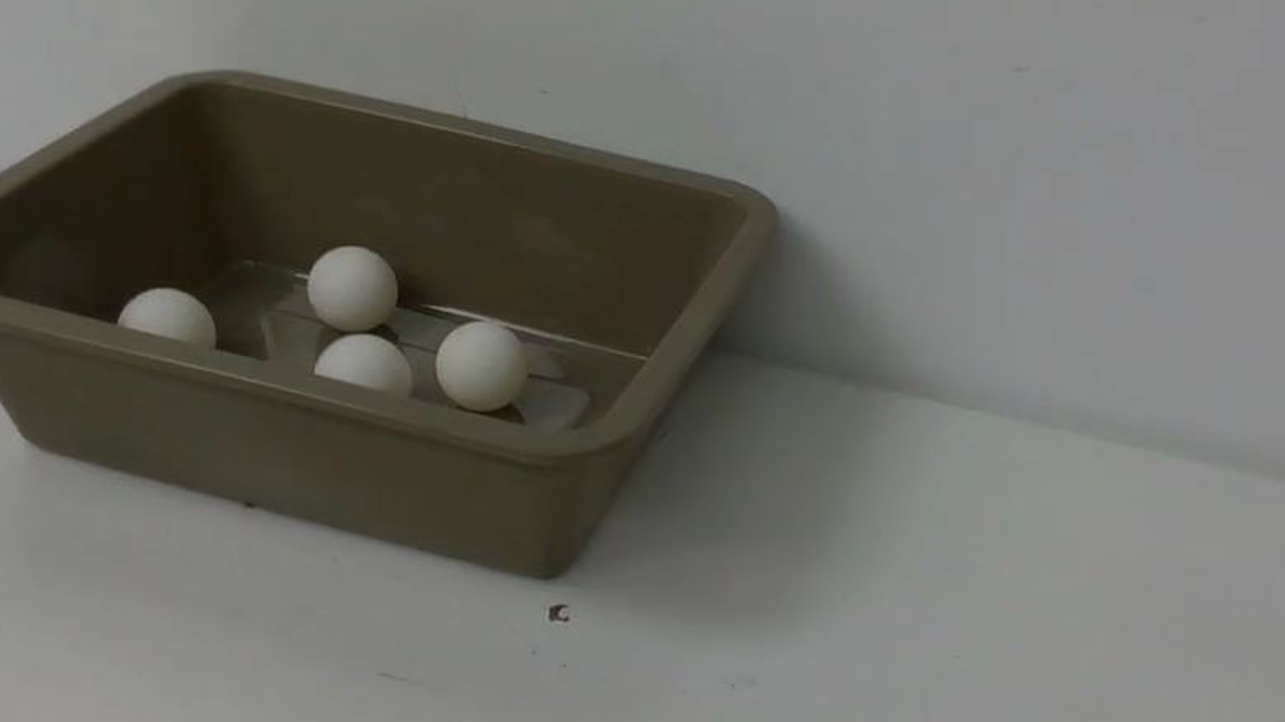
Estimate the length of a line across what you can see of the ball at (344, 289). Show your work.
Physical size ≈ 4.0 cm
Edges: (307, 289), (397, 289)
Size in pixels = 397 − 307 = 90 px
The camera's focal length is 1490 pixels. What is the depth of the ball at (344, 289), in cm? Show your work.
Depth = focal length × physical size / size in pixels = 1490 × 4.0 / 90 = 66.2 cm
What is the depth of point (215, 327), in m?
0.662
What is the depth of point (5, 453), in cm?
61.6
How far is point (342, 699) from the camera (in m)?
0.525
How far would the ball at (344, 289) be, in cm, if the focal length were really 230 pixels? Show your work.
Depth = focal length × physical size / size in pixels = 230 × 4.0 / 90 = 10.2 cm
